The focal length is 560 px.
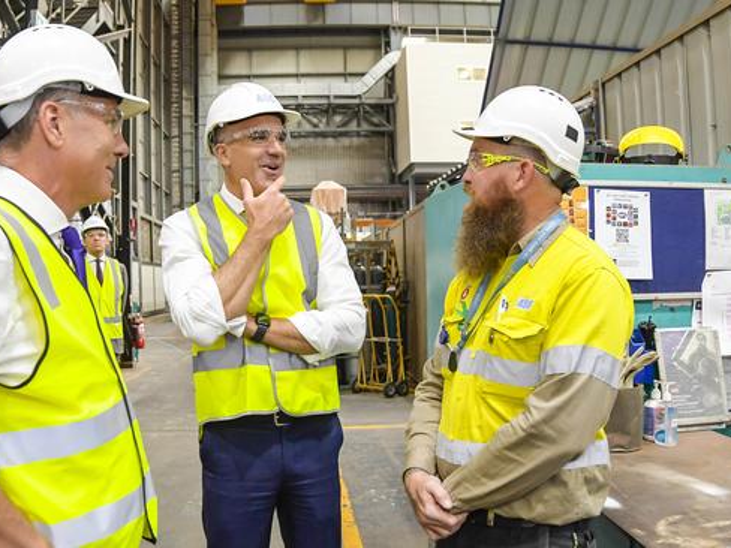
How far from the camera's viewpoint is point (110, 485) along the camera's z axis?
1163mm

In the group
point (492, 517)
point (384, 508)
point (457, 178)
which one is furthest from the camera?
point (457, 178)

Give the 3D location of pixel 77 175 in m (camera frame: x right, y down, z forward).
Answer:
(-0.65, -0.22, 1.23)

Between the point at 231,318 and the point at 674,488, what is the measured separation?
1768 mm

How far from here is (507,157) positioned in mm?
1743

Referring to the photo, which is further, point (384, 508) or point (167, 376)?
point (167, 376)

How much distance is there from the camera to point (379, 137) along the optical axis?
20.4 m

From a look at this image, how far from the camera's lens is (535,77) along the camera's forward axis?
693 centimetres

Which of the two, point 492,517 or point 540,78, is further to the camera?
point 540,78

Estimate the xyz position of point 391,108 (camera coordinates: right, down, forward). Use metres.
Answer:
(0.89, -5.82, 19.91)

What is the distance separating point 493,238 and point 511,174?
20cm

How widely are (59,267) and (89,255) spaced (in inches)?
270

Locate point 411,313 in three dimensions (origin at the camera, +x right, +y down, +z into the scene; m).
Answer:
(0.65, 0.57, 8.19)

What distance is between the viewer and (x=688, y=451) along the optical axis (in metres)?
2.63

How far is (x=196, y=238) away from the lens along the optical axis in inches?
74.8

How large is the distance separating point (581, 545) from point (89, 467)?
127 cm

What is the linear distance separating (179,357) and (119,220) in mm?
4926

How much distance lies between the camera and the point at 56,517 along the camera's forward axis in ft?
3.47

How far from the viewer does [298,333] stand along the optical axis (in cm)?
180

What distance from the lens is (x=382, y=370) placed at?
27.4ft

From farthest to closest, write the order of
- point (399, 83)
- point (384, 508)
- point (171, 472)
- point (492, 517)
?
1. point (399, 83)
2. point (171, 472)
3. point (384, 508)
4. point (492, 517)

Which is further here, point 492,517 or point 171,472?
point 171,472

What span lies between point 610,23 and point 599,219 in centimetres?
450
